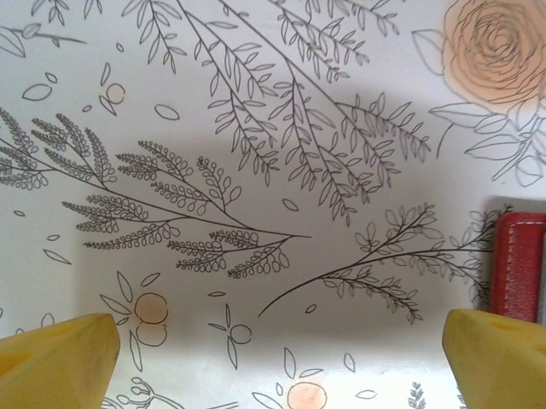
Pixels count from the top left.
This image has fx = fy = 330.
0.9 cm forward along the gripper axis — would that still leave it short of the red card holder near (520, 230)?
Yes.
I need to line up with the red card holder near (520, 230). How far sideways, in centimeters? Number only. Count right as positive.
7.5
